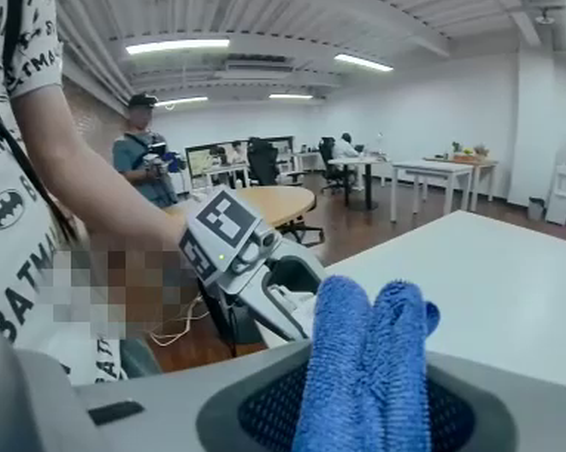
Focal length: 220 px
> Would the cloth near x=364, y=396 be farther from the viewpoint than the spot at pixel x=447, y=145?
No.
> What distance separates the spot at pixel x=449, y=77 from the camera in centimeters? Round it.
277 cm.
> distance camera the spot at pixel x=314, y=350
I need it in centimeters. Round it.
7 cm.
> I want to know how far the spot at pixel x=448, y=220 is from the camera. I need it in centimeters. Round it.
59 cm.
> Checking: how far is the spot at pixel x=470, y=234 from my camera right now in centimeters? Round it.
49 cm.
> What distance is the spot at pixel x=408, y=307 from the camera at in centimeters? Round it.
7 cm.
